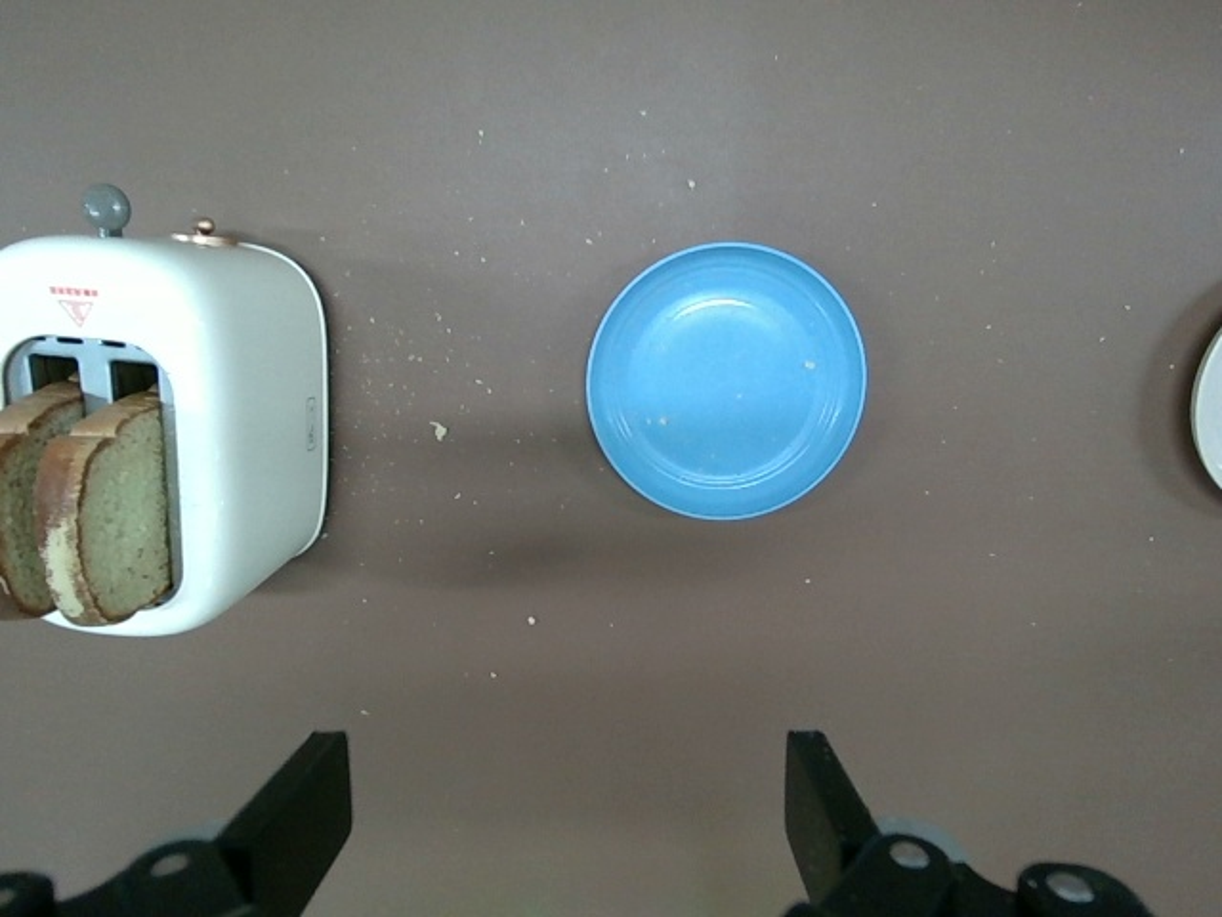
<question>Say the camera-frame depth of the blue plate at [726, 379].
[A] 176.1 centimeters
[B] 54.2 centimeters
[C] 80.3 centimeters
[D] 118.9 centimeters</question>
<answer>B</answer>
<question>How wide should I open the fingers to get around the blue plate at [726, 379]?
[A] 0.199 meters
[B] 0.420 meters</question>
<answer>A</answer>
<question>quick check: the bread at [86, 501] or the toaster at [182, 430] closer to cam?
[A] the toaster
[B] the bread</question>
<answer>B</answer>
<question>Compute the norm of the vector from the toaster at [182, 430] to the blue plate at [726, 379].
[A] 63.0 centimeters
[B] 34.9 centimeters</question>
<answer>B</answer>
